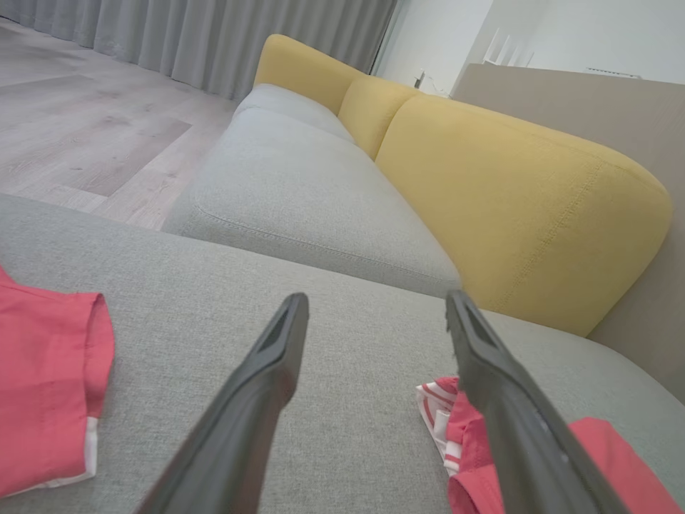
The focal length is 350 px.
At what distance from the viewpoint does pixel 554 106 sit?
1.09 m

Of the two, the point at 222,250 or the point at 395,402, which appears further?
the point at 222,250

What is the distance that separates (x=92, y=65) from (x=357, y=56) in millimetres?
2167

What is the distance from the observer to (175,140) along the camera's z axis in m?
1.84

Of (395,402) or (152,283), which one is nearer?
(395,402)

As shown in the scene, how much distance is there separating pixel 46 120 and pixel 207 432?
1897 mm

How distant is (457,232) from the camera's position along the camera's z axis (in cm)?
85.2

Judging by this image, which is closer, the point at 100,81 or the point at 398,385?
the point at 398,385

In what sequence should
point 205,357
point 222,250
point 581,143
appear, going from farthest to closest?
1. point 581,143
2. point 222,250
3. point 205,357

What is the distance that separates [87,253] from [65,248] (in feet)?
0.06

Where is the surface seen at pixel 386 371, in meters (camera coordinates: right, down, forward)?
(0.038, 0.099, 0.295)

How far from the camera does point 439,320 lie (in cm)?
42.3

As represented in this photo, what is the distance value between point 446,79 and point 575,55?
63.8 cm

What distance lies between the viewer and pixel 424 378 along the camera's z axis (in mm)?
303

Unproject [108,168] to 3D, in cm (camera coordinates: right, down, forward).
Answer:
(-81.8, -30.9, 129.7)

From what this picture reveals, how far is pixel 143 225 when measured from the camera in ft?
3.48

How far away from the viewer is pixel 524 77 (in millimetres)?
1283

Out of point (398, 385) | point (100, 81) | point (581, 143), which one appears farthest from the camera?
point (100, 81)

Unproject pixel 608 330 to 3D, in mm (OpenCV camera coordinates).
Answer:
(614, 170, 739)

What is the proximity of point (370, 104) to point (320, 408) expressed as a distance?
1887 mm

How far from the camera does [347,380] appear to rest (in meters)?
0.27

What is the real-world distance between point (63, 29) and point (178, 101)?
1.40 metres

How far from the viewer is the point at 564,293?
66.1cm
